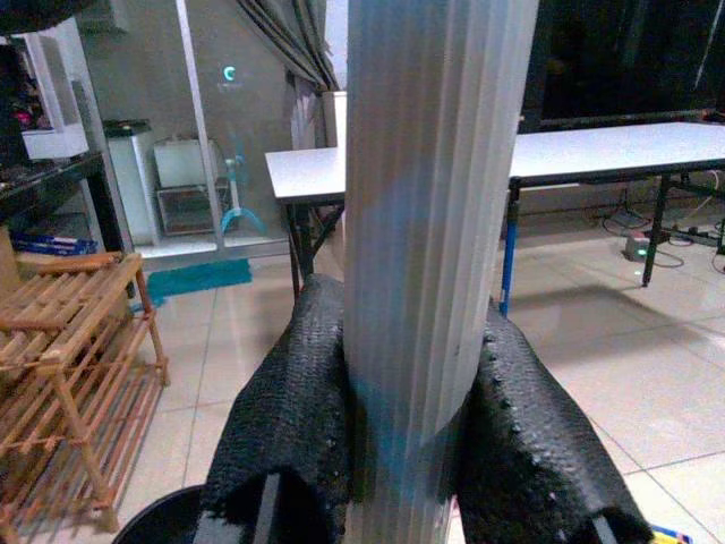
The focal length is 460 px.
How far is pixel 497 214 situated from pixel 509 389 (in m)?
0.025

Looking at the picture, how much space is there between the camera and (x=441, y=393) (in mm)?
64

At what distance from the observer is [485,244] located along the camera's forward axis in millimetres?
59

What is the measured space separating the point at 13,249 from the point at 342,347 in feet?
5.224

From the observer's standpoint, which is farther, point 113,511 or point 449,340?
point 113,511

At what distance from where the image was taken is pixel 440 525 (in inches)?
3.05

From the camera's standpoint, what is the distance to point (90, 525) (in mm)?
1004

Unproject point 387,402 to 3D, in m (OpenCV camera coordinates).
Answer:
(0.004, 0.019, 0.063)

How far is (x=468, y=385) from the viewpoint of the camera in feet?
0.223

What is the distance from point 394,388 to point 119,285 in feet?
4.190

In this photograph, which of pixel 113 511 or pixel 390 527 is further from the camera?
pixel 113 511

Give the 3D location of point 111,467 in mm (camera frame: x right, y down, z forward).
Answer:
(-620, 492, 1130)

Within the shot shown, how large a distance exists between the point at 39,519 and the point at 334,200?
0.970m

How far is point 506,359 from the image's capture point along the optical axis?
2.77 inches

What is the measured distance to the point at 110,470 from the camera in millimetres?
1123

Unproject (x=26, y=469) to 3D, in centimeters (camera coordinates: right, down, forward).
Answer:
(-77.5, 46.4, 105.9)

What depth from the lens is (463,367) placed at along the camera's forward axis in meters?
0.066

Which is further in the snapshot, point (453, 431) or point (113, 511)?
point (113, 511)

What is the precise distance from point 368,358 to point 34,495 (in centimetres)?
136.8

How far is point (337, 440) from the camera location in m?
0.056

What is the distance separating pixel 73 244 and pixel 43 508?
76.0cm
